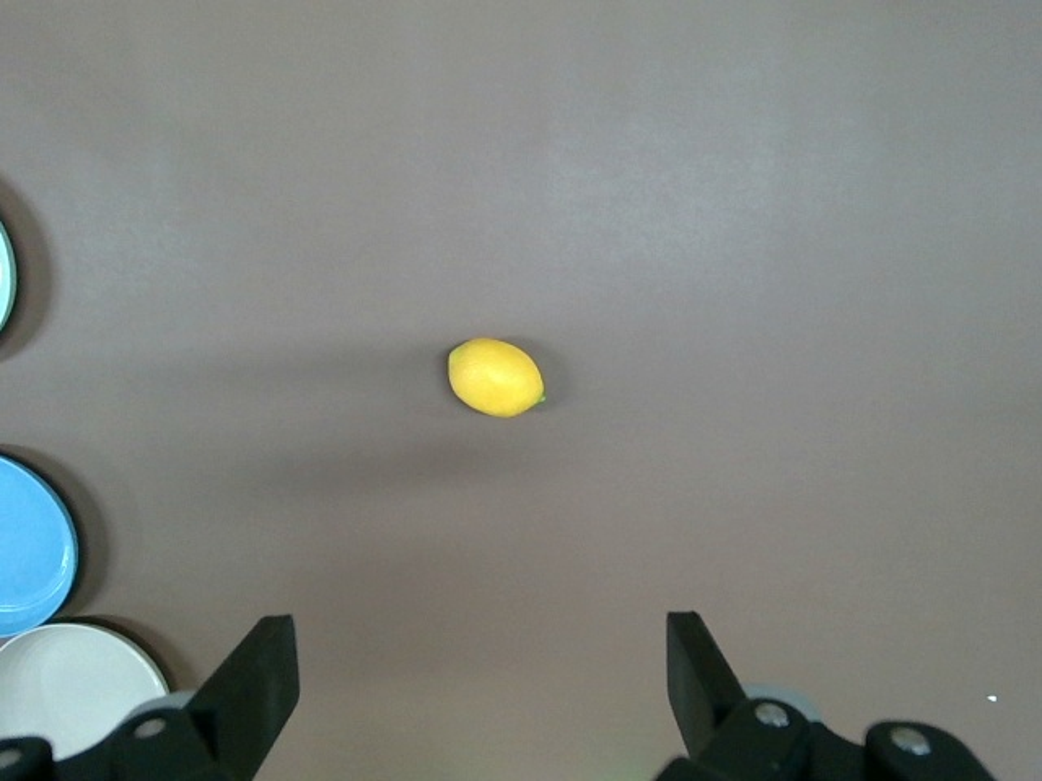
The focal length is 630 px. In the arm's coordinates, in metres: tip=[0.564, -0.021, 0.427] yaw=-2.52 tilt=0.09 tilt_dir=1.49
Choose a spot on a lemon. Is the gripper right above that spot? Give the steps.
Lemon: at (494, 375)
Where the gripper would land: (532, 382)
Offset right in the picture ≈ -0.032 m
Offset up in the picture ≈ 0.007 m
Picture right, in the arm's axes = (cos(yaw), sin(yaw)) = (cos(-2.52), sin(-2.52)) = (-0.813, -0.582)
Picture up, in the arm's axes = (-sin(yaw), cos(yaw)) = (0.582, -0.813)
Move = offset right × picture right + offset up × picture up = -0.032 × (-0.813, -0.582) + 0.007 × (0.582, -0.813) = (0.030, 0.013) m
New position = tip + move = (0.564, -0.021) + (0.030, 0.013) = (0.594, -0.008) m
Distance to move = √(0.030² + 0.013²) = 0.033 m
Lined up (within 0.02 m)? 0.033 ≥ 0.02, so no
